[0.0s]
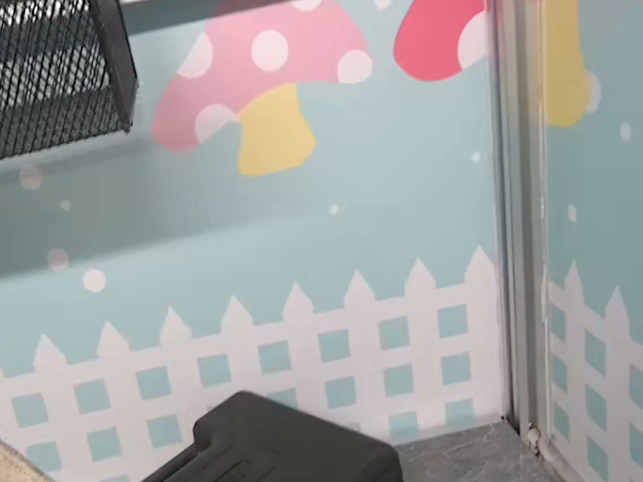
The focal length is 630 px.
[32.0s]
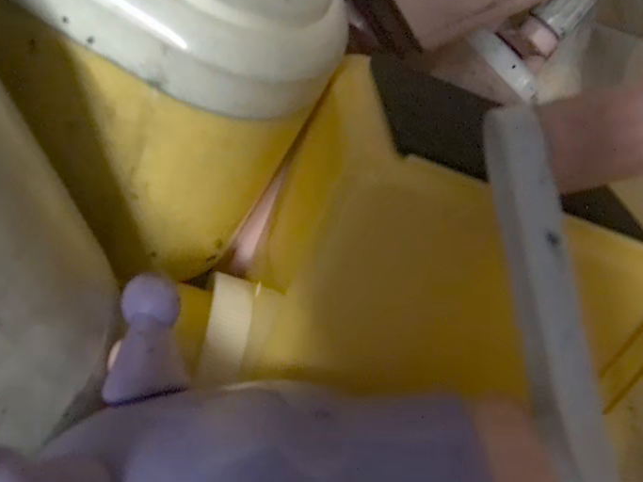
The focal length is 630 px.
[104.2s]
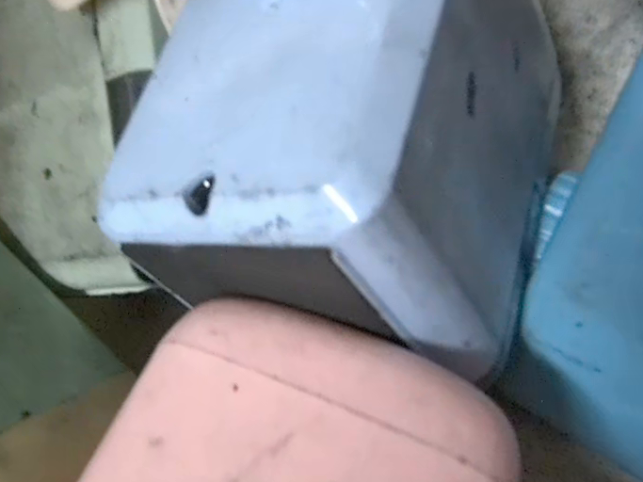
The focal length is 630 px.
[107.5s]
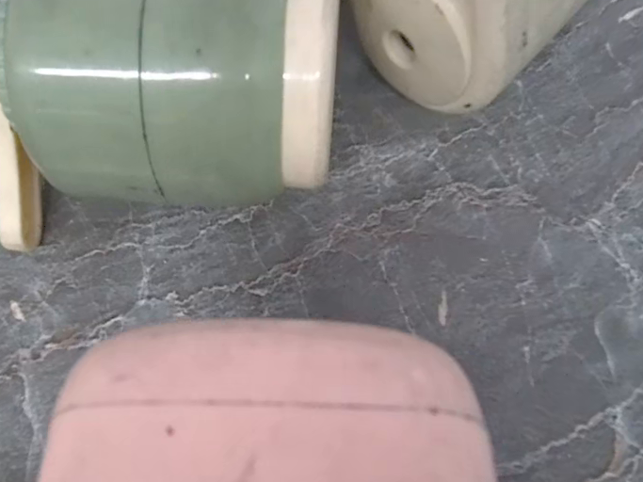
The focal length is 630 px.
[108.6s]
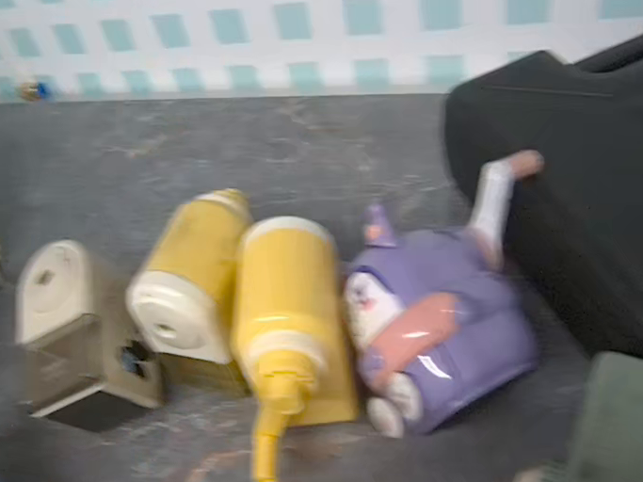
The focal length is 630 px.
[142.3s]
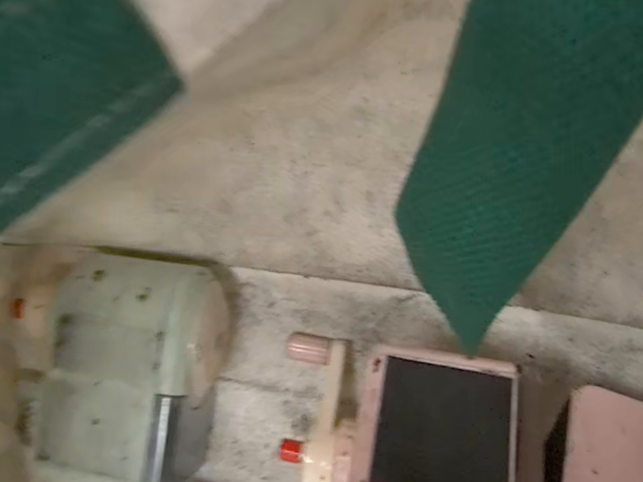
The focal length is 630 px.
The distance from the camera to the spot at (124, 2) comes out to 0.08 metres.
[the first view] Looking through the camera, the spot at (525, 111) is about 0.56 metres away.
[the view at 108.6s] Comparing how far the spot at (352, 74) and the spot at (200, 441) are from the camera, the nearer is the spot at (200, 441).
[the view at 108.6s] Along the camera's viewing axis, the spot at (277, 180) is 0.47 metres out.
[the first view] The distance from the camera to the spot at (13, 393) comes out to 0.57 metres.
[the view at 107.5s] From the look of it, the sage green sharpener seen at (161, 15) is 0.12 metres from the camera.
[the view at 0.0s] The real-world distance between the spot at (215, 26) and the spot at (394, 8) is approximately 0.15 metres.
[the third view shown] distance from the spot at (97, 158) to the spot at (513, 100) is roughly 0.08 metres
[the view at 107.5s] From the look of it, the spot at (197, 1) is 0.12 metres from the camera.
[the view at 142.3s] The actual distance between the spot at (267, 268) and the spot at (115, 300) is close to 0.07 metres.
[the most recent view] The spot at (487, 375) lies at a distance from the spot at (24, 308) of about 0.19 metres.
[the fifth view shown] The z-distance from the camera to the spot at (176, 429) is 0.34 metres.
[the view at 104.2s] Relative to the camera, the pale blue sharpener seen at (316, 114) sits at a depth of 0.08 metres.
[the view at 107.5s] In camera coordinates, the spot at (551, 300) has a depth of 0.16 metres.
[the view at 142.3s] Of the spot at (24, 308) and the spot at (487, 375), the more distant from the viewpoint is the spot at (24, 308).
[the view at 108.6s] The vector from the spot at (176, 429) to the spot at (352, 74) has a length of 0.33 metres.
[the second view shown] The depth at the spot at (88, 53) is 0.10 metres.
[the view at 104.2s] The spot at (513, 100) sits 0.11 metres from the camera.
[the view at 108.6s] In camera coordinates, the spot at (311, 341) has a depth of 0.27 metres.
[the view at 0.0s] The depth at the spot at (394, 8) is 0.55 metres.
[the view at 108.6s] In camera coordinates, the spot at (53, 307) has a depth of 0.31 metres.
